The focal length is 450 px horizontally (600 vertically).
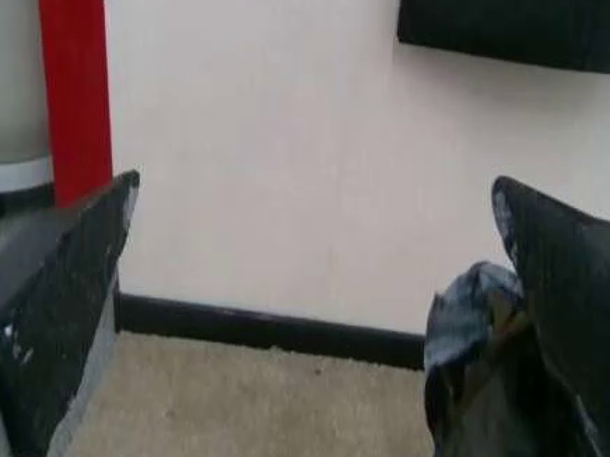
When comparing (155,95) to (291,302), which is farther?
(291,302)

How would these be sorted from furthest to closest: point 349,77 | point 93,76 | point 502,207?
1. point 93,76
2. point 349,77
3. point 502,207

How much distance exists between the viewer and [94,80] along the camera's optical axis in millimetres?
738

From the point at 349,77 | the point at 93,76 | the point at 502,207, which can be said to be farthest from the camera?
the point at 93,76

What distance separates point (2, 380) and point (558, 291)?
11.0cm

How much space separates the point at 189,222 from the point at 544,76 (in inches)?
20.70

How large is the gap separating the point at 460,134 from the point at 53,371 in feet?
2.058

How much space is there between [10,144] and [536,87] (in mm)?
936

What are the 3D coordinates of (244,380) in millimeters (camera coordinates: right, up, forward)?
(-97, -180, 725)

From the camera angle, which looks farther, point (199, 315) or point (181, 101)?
point (199, 315)

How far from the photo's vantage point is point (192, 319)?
75.6 centimetres

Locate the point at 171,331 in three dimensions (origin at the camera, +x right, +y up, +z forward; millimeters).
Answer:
(-225, -130, 762)

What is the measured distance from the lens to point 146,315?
0.751 m

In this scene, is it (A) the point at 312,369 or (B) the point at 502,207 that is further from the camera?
(A) the point at 312,369

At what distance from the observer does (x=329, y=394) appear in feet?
2.391

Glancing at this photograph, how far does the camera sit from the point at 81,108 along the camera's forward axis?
757mm

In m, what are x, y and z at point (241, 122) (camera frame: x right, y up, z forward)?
(-0.091, 0.114, 0.637)

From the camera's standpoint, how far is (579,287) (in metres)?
0.097

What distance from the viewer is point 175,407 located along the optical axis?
67.0 cm

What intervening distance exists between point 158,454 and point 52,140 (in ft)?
1.514

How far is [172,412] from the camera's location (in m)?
0.664

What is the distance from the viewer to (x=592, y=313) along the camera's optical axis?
0.094 metres

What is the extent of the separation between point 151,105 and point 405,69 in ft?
1.162
